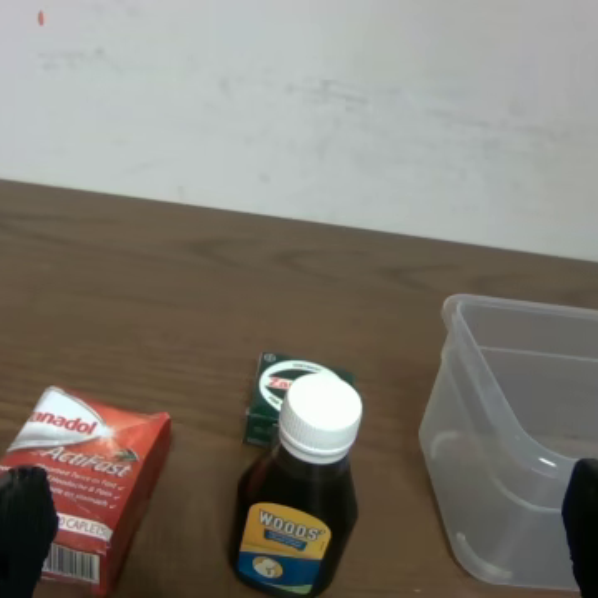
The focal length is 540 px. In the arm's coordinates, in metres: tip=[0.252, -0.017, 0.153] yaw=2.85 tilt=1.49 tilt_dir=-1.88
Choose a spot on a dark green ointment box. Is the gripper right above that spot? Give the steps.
Dark green ointment box: at (283, 367)
Going straight down, the gripper lands: below the picture
Gap right in the picture ≈ 0.019 m
Gap up in the picture ≈ 0.209 m
Picture right, in the arm's axes = (cos(yaw), sin(yaw)) = (cos(2.85), sin(2.85)) = (-0.958, 0.287)
Picture up, in the arm's axes = (-sin(yaw), cos(yaw)) = (-0.287, -0.958)
Move = gap right × picture right + gap up × picture up = 0.019 × (-0.958, 0.287) + 0.209 × (-0.287, -0.958) = (-0.078, -0.195) m
Goal = tip + move = (0.252, -0.017) + (-0.078, -0.195) = (0.174, -0.212) m
Length of the move = √((-0.078)² + (-0.195)²) = 0.210 m
Lined up (within 0.02 m)? 0.210 ≥ 0.02, so no
